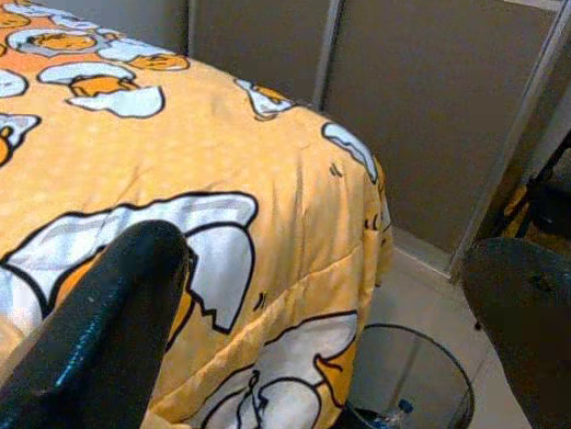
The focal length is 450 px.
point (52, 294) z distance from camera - 0.350 metres
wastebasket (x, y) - (409, 379)
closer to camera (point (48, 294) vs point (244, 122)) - point (48, 294)
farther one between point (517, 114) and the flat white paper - flat white paper not found
